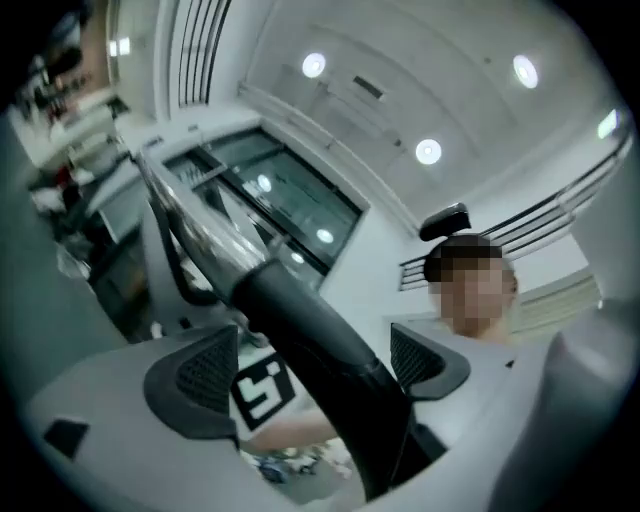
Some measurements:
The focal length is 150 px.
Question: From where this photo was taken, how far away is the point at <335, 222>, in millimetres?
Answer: 3315 mm

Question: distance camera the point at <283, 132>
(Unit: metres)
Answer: 3.048 m

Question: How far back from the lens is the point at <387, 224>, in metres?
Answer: 3.581 m

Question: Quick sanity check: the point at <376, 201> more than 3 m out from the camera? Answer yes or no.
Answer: yes

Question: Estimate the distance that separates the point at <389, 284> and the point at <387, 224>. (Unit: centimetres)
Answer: 156.9 cm

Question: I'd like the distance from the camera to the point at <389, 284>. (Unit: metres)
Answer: 2.857 m

